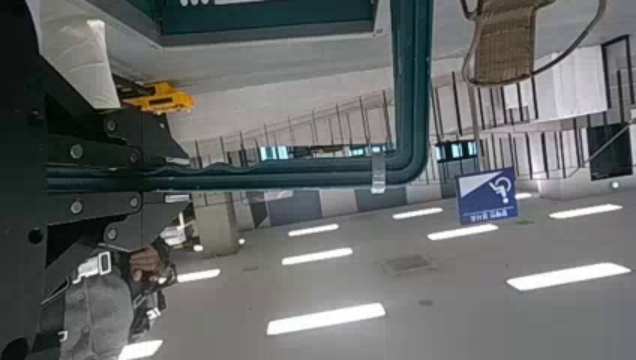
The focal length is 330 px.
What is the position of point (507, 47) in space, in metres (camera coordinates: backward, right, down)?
(-1.715, 0.997, -0.728)

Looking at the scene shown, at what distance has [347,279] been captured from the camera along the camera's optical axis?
168.01 inches

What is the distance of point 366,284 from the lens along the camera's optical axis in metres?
4.04

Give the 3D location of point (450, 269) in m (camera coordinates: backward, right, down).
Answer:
(-4.026, 1.621, 1.063)

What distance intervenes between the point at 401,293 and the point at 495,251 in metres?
1.62

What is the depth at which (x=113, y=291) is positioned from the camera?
0.99 m

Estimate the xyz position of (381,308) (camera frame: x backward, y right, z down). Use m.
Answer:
(-3.397, 0.645, 1.305)

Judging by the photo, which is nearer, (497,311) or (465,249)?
(497,311)

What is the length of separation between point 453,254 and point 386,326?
6.332 feet

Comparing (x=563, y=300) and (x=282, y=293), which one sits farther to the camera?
(x=282, y=293)

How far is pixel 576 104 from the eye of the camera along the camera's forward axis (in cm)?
411.6

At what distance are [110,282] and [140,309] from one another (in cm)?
14.8

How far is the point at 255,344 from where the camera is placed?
10.267ft

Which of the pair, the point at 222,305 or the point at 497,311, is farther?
the point at 222,305

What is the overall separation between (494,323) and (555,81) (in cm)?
310.1

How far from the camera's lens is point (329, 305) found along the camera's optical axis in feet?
12.00

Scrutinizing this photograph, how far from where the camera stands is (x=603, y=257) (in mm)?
3695

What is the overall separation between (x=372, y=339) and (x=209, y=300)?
7.847ft

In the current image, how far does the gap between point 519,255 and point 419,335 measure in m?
2.10

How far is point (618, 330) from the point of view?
8.234ft

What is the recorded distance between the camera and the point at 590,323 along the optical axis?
2638 mm
